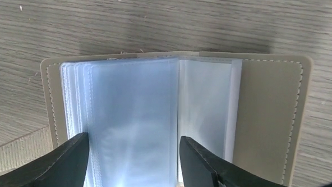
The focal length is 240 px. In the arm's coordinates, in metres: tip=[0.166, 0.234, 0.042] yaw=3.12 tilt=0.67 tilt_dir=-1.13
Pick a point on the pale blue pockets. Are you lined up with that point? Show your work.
Pale blue pockets: pixel (133, 118)
Spot straight below the gripper: (132, 141)
Error right in the picture ≈ 0.001 m
Error up in the picture ≈ 0.014 m
Picture right, in the arm's axes = (cos(yaw), sin(yaw)) = (cos(3.12), sin(3.12)) = (-1.000, 0.022)
Picture up, in the arm's axes = (-sin(yaw), cos(yaw)) = (-0.022, -1.000)
Move = error right · picture right + error up · picture up = 0.001 · (-1.000, 0.022) + 0.014 · (-0.022, -1.000) = (-0.001, -0.014) m
Goal = tip + move = (0.166, 0.234) + (-0.001, -0.014) = (0.165, 0.220) m
Distance to move = √((-0.001)² + (-0.014)²) = 0.014 m
Lined up (within 0.02 m)? 0.014 < 0.02, so yes
